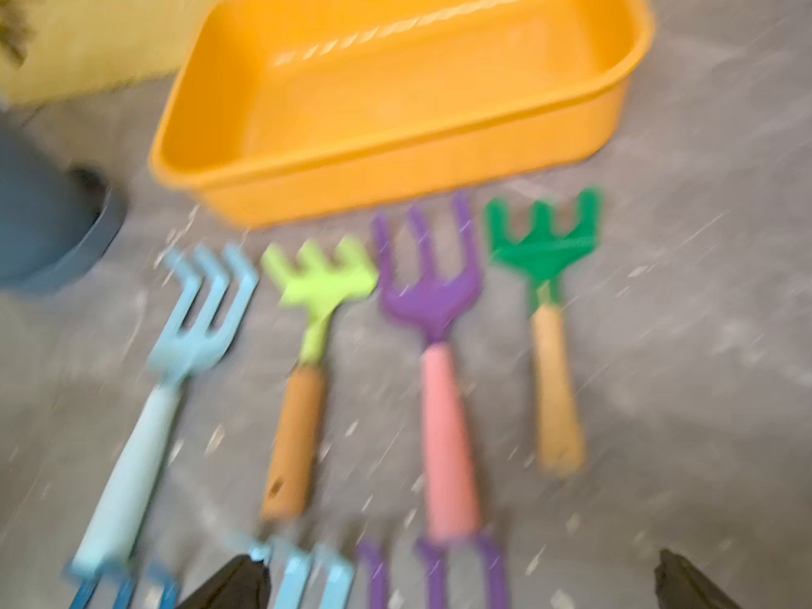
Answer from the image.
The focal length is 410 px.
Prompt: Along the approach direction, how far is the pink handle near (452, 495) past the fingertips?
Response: 9.3 centimetres

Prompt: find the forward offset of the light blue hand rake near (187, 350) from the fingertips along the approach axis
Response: 20.0 centimetres

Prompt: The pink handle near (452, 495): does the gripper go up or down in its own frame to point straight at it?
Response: down

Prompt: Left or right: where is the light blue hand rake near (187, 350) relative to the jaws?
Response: left

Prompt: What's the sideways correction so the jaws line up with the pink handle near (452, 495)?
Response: right: 0.2 centimetres

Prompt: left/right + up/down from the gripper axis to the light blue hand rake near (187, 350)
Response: left: 18.9 centimetres / down: 5.1 centimetres

